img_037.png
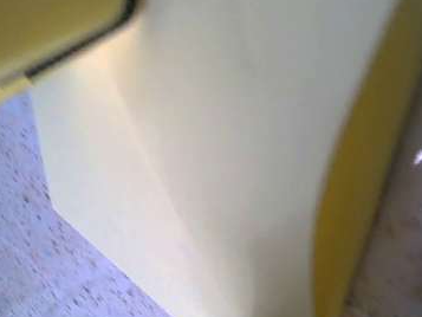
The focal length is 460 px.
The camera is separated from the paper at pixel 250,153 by 2.8 in.
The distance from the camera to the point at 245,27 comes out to 2.5 in.
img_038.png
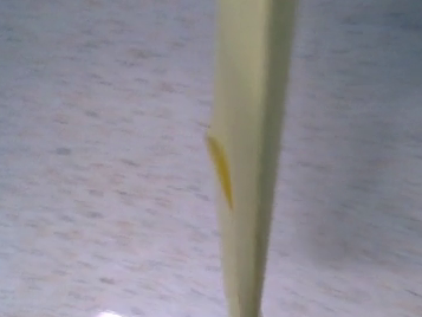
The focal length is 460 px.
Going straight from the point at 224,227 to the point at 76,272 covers 3.6 in.
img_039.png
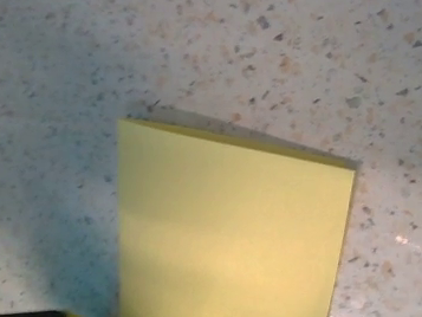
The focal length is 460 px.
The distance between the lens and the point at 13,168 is 9.9 in.
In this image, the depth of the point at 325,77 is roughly 5.6 in.
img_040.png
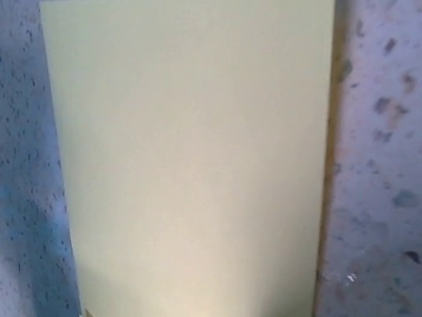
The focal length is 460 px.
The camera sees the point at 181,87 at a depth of 3.9 in.
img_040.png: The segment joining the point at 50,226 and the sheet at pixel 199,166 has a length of 4.2 in.
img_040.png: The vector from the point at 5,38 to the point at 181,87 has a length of 4.7 in.
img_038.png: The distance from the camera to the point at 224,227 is 9.0 in.
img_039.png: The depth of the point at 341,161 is 5.6 in.
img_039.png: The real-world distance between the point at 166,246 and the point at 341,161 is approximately 3.3 in.
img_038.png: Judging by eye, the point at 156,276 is 9.5 in from the camera.
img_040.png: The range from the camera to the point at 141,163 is 4.6 in.
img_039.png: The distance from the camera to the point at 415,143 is 5.1 in.
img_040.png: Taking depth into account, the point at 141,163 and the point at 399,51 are 2.8 in apart.
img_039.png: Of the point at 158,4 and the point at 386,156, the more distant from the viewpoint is the point at 158,4.
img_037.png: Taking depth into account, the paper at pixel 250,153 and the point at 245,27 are 0.7 in apart.
